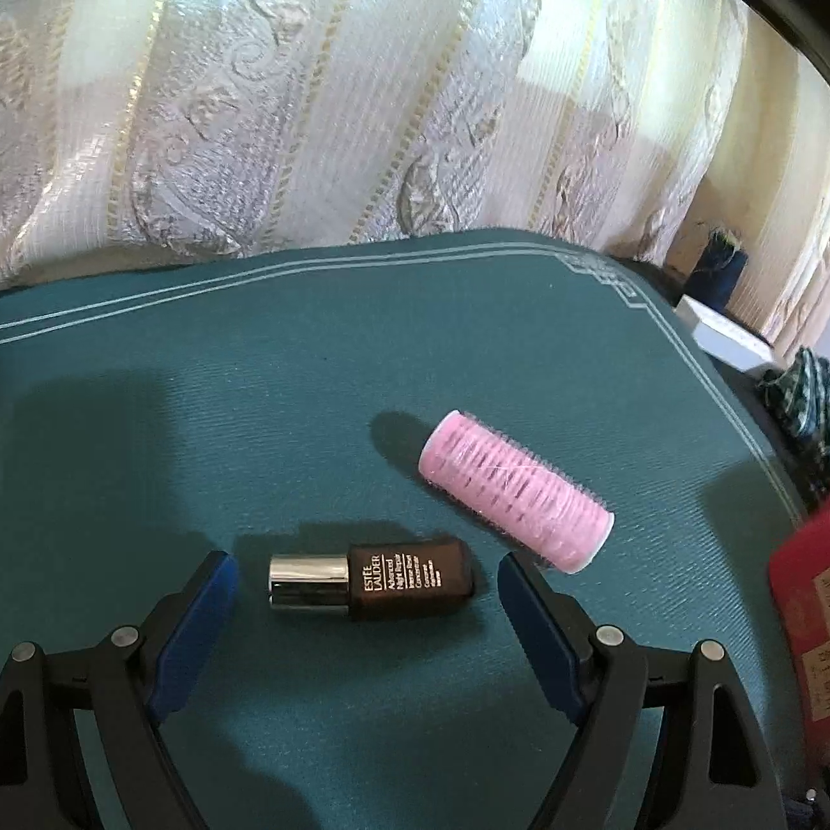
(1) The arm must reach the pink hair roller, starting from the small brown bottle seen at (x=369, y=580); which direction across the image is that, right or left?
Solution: Right
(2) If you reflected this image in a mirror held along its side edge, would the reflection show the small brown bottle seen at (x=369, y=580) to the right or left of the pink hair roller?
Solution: Right
